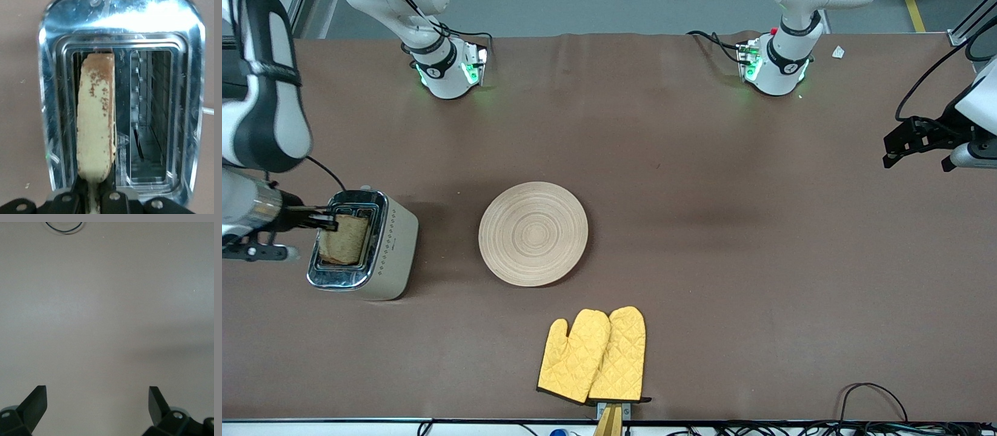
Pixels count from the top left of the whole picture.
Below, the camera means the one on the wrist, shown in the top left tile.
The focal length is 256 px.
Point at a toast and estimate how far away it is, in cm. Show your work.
Position in the image: (97, 115)
Edges: (76, 138), (114, 138)
Span in the image = 114 - 76 = 38 px
Physical span ≈ 2.0 cm
Depth = focal length * physical span / span in the image = 256 * 2.0 / 38 = 13.5 cm
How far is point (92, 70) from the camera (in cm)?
13.7
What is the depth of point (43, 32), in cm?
21.7
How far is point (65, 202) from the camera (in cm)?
11.4
